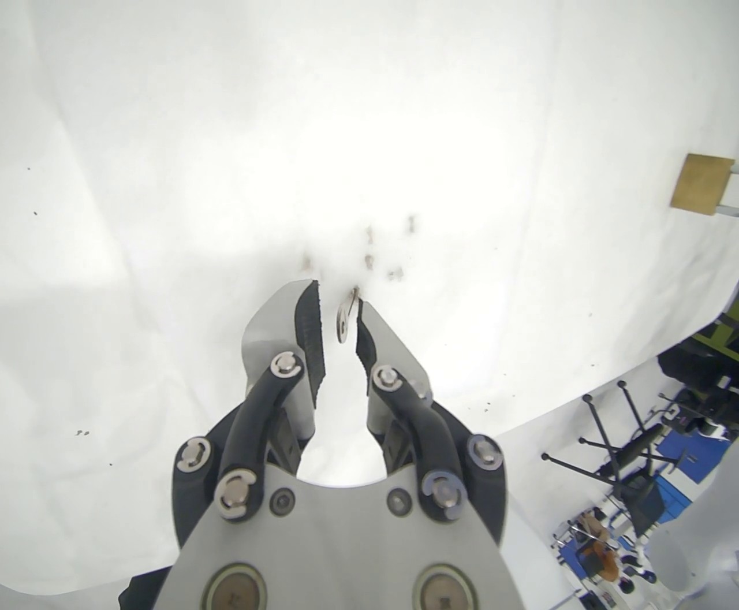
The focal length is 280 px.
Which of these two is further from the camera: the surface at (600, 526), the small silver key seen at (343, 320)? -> surface at (600, 526)
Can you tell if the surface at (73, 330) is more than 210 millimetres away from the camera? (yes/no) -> No
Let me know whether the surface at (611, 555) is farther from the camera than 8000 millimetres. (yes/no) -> No
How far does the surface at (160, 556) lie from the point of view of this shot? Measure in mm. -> 208
